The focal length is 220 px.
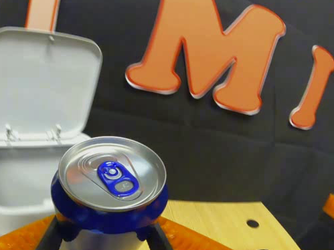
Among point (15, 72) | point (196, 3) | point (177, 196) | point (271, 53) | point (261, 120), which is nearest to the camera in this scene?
point (15, 72)

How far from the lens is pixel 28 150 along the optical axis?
0.326 m

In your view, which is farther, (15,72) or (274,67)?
(274,67)

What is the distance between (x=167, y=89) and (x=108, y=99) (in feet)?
0.445

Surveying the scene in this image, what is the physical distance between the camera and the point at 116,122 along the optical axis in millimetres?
491

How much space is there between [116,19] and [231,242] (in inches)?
29.76

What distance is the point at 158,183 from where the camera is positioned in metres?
0.109

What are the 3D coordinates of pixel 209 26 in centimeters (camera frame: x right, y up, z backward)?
(10.8, 23.9, -41.8)

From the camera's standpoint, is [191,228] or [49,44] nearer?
[49,44]

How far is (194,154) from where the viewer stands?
585mm

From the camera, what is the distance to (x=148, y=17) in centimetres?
39.2

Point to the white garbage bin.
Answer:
(10, 188)

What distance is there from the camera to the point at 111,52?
412 millimetres

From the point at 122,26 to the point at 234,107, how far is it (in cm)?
34.0

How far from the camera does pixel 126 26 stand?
39.4 cm

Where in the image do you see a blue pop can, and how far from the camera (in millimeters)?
[110, 195], 95 millimeters

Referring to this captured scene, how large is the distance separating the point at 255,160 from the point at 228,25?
1.519ft

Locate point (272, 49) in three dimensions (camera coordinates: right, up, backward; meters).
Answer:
(0.289, 0.207, -0.472)

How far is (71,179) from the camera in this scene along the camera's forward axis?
94 millimetres
